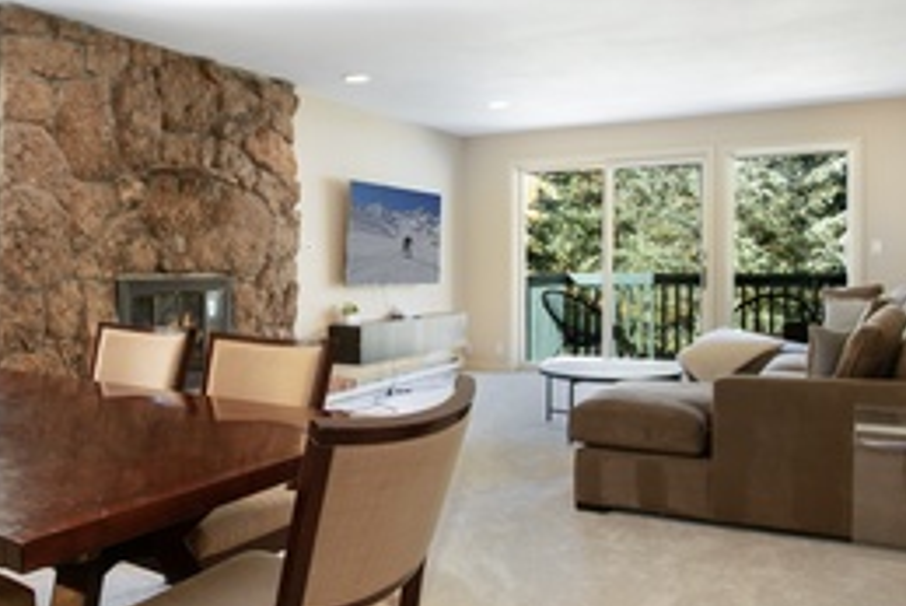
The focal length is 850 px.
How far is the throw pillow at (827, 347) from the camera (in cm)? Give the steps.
Endpoints: (822, 325), (822, 377)
Real size ≈ 21.5 cm
Size in pixels = 377 − 325 = 52 px
Depth = focal length × real size ÷ size in pixels = 850 × 21.5 ÷ 52 = 351.4 cm
